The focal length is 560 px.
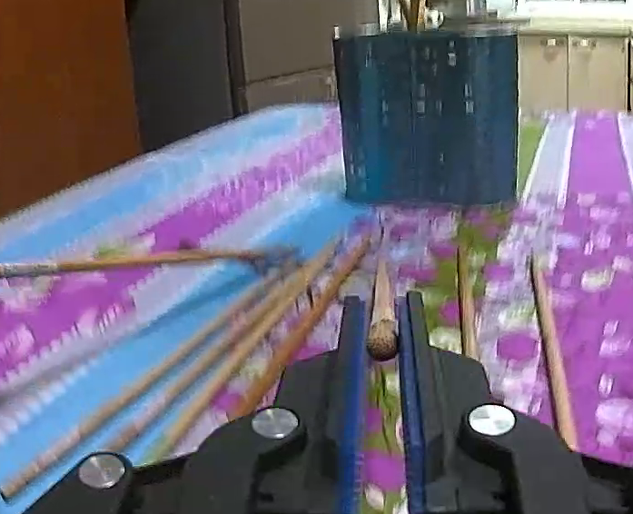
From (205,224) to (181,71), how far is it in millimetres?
824

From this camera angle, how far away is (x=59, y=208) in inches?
21.35

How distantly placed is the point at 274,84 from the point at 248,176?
63.8 centimetres

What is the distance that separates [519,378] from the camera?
0.24 m

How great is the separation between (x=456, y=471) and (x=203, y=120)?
1.18 meters

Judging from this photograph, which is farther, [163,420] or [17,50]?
[17,50]

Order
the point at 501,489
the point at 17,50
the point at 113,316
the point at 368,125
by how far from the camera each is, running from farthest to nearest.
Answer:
the point at 17,50 → the point at 368,125 → the point at 113,316 → the point at 501,489

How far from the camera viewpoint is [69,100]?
101.1cm

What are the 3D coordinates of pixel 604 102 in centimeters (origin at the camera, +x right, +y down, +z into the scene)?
(164.4, -86.1, 280.1)

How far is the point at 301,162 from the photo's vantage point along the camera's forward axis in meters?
0.61

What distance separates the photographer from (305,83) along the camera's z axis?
121.7 cm

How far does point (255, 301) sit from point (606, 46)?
308.8cm

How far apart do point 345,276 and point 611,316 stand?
16.1cm

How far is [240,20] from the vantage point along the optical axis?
3.352 feet

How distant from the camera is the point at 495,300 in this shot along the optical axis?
0.30 m

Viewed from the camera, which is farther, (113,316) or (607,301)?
(113,316)

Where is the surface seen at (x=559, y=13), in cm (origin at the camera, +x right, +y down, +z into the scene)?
(154.0, -153.6, 306.6)

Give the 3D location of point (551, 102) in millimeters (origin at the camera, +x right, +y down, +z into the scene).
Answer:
(1375, -892, 2975)

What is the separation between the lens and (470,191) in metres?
0.42

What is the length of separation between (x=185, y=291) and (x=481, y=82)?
0.828ft

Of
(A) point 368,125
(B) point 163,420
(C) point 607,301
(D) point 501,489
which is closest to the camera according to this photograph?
(D) point 501,489

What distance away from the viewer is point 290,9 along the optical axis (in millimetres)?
1129

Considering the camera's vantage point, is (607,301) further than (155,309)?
No
